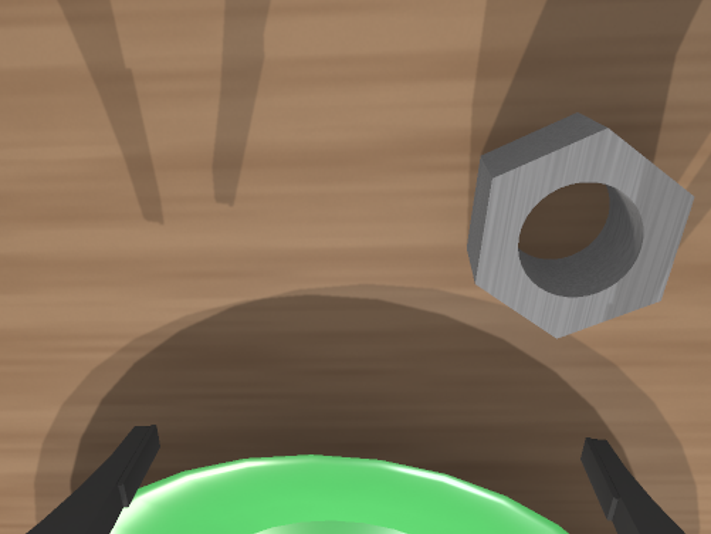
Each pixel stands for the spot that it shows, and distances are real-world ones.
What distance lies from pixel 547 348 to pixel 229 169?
9.0 cm

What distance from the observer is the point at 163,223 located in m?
0.136

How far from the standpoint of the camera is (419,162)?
12.4 cm

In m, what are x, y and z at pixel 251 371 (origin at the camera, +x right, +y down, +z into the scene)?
(-0.028, 0.028, 0.151)

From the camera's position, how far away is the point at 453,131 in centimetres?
12.0

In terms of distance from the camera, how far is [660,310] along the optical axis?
13.2 cm

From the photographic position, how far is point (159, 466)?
16.8cm

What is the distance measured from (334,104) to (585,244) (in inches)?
2.62

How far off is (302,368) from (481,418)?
5.1 centimetres

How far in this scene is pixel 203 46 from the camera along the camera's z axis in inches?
4.67

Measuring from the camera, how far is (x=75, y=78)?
124mm

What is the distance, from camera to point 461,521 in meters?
0.149

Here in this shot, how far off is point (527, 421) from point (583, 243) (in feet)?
0.175

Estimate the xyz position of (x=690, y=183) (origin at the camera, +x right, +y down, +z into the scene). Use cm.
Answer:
(7.5, -1.9, 11.9)
